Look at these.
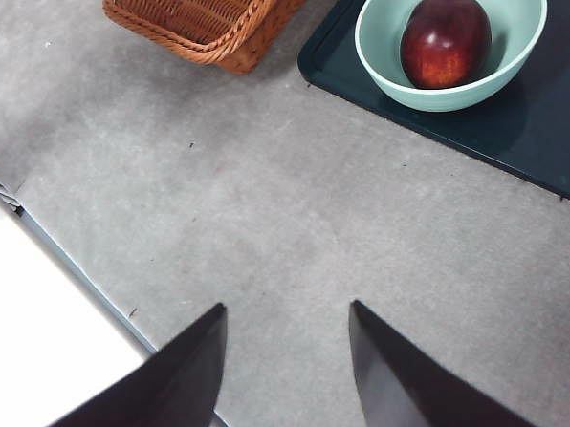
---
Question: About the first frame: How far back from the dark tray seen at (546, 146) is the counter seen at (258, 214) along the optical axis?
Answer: 6.4 cm.

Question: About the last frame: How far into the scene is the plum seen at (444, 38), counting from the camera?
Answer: 28.4 cm.

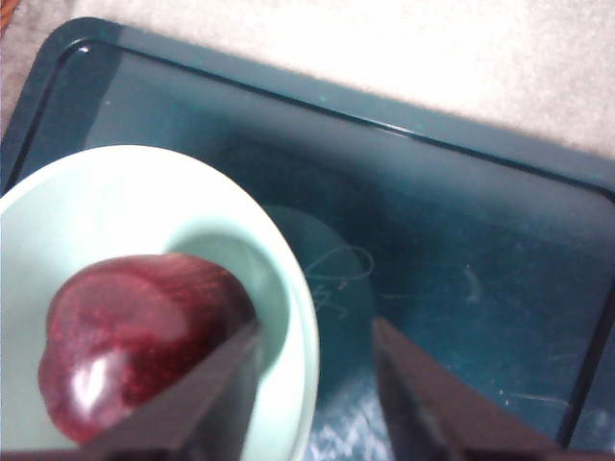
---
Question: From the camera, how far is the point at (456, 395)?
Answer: 8.1 cm.

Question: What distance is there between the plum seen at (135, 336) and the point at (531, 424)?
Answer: 12.6 cm.

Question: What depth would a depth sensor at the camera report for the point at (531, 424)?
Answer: 14.2 cm.

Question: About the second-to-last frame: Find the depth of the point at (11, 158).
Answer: 49.7 cm.

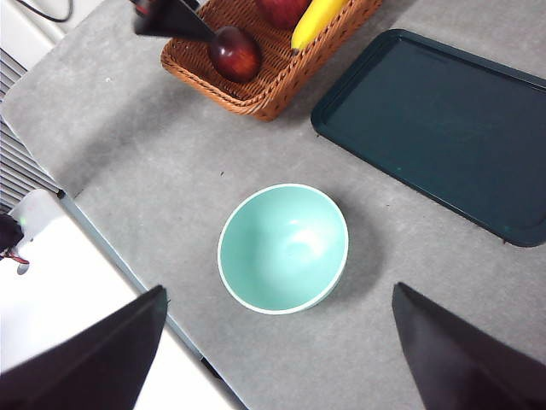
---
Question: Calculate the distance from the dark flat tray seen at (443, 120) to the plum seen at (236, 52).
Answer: 24.9 cm.

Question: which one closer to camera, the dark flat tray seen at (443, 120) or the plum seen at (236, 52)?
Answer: The dark flat tray.

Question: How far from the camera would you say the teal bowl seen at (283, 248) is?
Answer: 39.6 cm.

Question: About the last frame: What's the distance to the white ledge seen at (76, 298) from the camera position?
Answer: 45.5 cm.

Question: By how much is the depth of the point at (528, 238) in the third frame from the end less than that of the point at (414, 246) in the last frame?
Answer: 8.0 cm.

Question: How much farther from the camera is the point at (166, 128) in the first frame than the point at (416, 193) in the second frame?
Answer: 26.8 cm.

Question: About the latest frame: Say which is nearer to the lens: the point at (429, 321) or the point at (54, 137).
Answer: The point at (429, 321).

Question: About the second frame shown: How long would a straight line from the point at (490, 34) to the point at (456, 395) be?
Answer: 13.7 cm.

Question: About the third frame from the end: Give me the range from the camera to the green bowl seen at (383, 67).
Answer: 31.9 cm.

